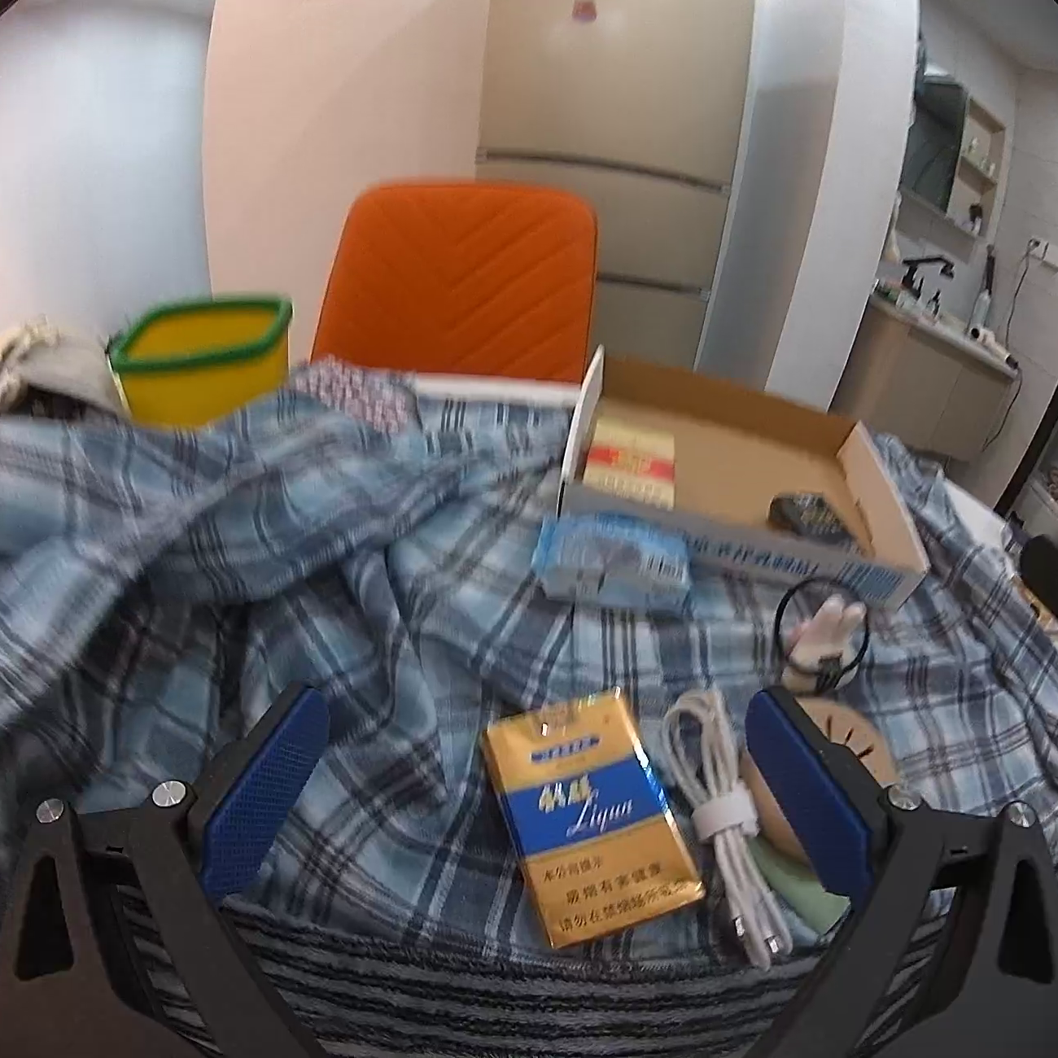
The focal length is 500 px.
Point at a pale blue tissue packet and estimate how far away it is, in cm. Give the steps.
Location: (605, 560)
Edges: (535, 550), (690, 572)
Apparent span = √((690 - 535)² + (572 - 550)²) = 157 px
Actual span ≈ 7.6 cm
Depth = focal length · actual span / apparent span = 500 · 7.6 / 157 = 24.2 cm
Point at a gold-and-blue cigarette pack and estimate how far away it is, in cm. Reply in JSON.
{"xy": [583, 798], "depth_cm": 15.2}
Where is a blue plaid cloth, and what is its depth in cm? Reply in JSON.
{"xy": [149, 648], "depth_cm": 15.3}
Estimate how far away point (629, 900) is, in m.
0.126
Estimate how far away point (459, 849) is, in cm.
15.2
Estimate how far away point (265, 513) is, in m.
0.200
